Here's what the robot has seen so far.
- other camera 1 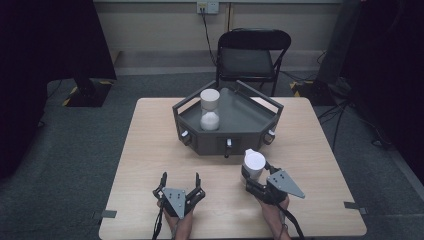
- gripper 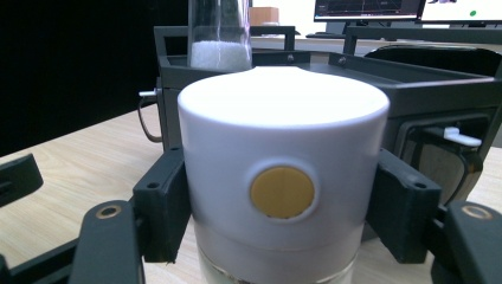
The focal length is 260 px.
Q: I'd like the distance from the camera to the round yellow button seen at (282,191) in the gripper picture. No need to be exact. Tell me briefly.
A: About 6 cm.
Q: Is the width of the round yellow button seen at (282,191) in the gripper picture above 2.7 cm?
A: No
